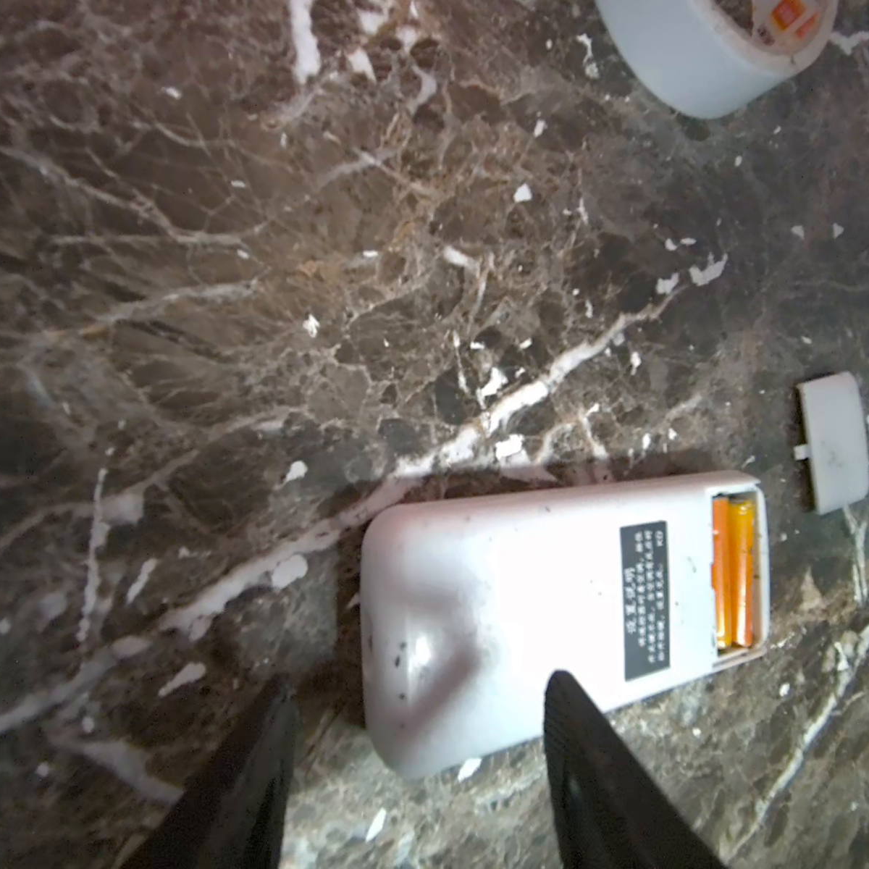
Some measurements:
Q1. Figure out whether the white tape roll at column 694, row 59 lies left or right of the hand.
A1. right

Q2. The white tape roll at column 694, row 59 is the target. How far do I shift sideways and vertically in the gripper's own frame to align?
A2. 8.6 cm right; 11.3 cm up

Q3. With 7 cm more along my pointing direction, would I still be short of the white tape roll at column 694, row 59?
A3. yep

